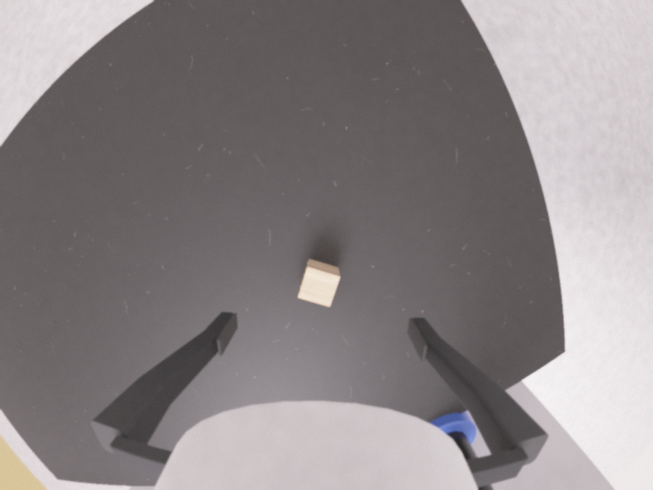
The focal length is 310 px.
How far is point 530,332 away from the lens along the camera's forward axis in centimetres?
34.3

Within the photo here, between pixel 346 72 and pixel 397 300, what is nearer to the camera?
pixel 346 72

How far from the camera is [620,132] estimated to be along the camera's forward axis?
1.084 meters

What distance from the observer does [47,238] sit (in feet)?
1.012

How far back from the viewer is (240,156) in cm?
29.5

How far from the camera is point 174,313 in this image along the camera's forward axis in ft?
1.081

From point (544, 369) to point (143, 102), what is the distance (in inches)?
79.30

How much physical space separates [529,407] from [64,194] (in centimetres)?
91.9

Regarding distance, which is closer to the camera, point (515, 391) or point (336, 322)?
point (336, 322)

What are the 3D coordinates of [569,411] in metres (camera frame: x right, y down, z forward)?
(1.697, 1.164, 1.454)

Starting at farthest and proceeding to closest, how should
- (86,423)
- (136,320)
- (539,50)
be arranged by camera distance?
(539,50) → (86,423) → (136,320)

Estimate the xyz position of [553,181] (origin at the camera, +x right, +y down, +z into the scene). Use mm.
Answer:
(1062, -299, 1146)

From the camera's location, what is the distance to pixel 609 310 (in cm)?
129.9

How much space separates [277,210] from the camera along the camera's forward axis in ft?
1.008

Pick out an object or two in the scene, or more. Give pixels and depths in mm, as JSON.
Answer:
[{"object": "block", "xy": [319, 282], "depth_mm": 289}]

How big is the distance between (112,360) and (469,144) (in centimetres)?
53.9

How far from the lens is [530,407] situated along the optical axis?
506mm

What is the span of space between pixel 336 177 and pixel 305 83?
0.335ft
